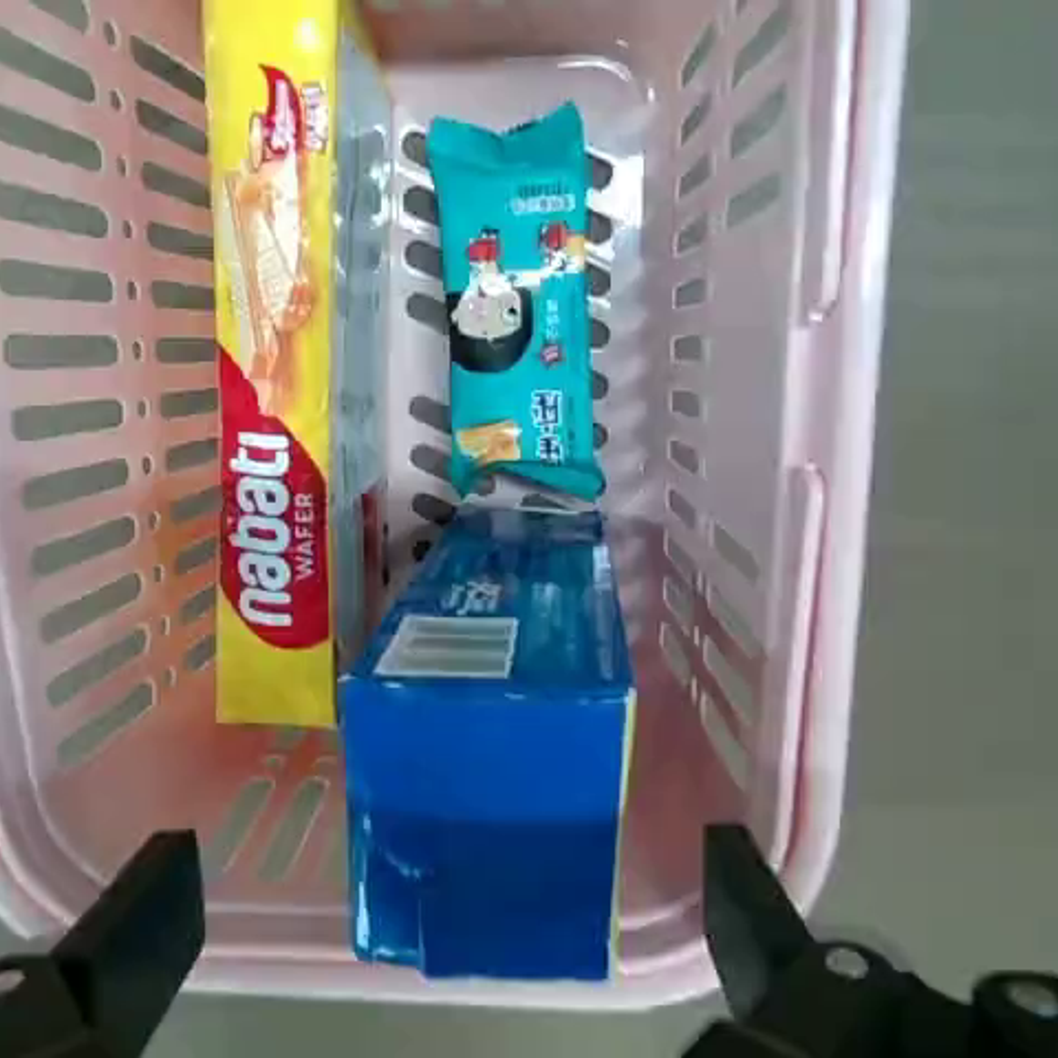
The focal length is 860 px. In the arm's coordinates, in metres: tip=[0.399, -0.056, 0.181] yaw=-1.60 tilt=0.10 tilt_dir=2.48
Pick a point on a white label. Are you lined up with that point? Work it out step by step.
White label: at (448, 646)
Spot straight below the gripper: (463, 824)
Error right in the picture ≈ -0.005 m
Error up in the picture ≈ 0.027 m
Picture right, in the arm's axes = (cos(yaw), sin(yaw)) = (cos(-1.60), sin(-1.60)) = (-0.029, -1.000)
Picture up, in the arm's axes = (-sin(yaw), cos(yaw)) = (1.000, -0.029)
Move = error right · picture right + error up · picture up = -0.005 · (-0.029, -1.000) + 0.027 · (1.000, -0.029) = (0.027, 0.004) m
Goal = tip + move = (0.399, -0.056) + (0.027, 0.004) = (0.426, -0.052) m
Distance to move = √(0.027² + 0.004²) = 0.027 m
Lined up (within 0.02 m)? 0.027 ≥ 0.02, so no
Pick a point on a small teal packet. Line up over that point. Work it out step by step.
Small teal packet: at (519, 307)
Spot straight below the gripper: (463, 824)
Error right in the picture ≈ 0.004 m
Error up in the picture ≈ 0.100 m
Picture right, in the arm's axes = (cos(yaw), sin(yaw)) = (cos(-1.60), sin(-1.60)) = (-0.029, -1.000)
Picture up, in the arm's axes = (-sin(yaw), cos(yaw)) = (1.000, -0.029)
Move = error right · picture right + error up · picture up = 0.004 · (-0.029, -1.000) + 0.100 · (1.000, -0.029) = (0.100, -0.007) m
Goal = tip + move = (0.399, -0.056) + (0.100, -0.007) = (0.499, -0.063) m
Distance to move = √(0.100² + (-0.007)²) = 0.100 m
Lined up to begin with (within 0.02 m)? 0.100 ≥ 0.02, so no
